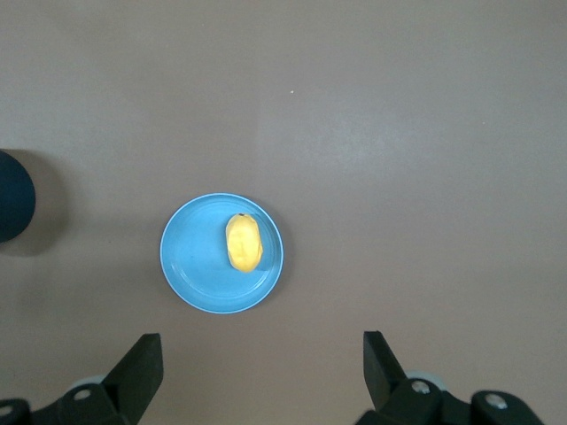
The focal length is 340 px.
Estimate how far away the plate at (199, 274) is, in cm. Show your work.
Physical span ≈ 19.6 cm
Opposite edges: (160, 253), (283, 253)
Apparent span = 283 - 160 = 123 px
Distance = focal length * physical span / apparent span = 340 * 19.6 / 123 = 54.2 cm
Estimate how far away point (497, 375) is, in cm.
59.7
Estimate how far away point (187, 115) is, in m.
0.548
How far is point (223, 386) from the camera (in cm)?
60.0
